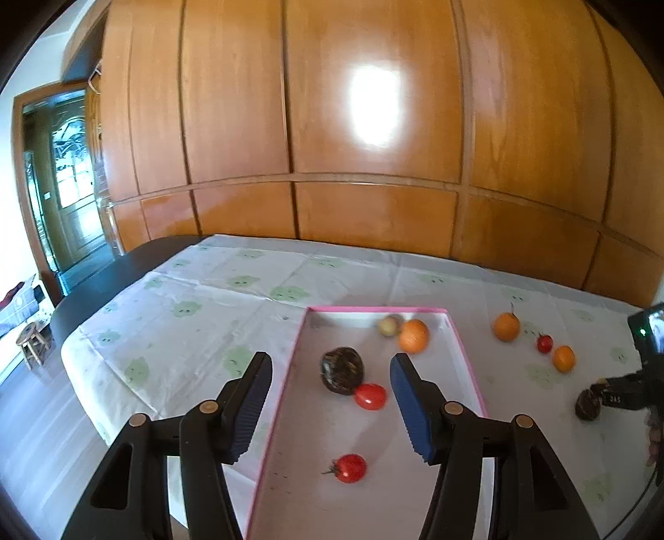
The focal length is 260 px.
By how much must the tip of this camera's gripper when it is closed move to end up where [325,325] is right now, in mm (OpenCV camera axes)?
(-6, 13, 204)

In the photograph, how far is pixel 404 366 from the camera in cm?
9.8

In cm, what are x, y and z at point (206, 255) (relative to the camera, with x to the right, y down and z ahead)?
(-30.5, -8.4, 57.6)

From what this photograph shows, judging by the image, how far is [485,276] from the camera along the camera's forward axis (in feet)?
1.433

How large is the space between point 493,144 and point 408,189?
0.690 feet

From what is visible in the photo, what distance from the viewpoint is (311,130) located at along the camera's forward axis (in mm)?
477

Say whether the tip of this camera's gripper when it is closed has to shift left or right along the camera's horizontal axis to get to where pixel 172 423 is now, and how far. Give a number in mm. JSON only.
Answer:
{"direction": "left", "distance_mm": 52}

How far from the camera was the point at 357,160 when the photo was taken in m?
0.482

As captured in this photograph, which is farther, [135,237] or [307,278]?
[135,237]

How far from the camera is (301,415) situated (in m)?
0.224

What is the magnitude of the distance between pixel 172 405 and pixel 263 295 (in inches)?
9.08

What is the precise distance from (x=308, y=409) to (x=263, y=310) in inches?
7.41

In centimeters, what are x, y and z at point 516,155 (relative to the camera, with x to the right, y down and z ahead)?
(36.3, -26.1, 34.5)

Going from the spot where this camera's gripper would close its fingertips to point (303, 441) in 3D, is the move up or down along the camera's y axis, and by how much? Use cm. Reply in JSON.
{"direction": "down", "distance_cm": 10.2}

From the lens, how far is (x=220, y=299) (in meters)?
0.405

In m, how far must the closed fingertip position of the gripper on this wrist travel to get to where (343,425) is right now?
0.124

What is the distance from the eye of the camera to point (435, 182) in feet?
1.490

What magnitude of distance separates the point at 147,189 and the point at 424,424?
108.7 cm

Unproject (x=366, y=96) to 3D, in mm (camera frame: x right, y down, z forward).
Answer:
(73, -384, 398)

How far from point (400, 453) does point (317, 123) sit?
58.0cm

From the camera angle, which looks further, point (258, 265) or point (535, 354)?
point (258, 265)

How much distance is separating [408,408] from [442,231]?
0.491 meters

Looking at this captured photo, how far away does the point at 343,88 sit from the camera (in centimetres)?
40.2

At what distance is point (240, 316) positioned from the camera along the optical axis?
0.365 metres

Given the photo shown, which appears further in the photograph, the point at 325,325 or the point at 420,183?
the point at 420,183

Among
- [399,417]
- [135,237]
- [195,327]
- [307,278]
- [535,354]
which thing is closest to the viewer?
[399,417]

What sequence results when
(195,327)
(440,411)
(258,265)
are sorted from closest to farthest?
(440,411)
(195,327)
(258,265)
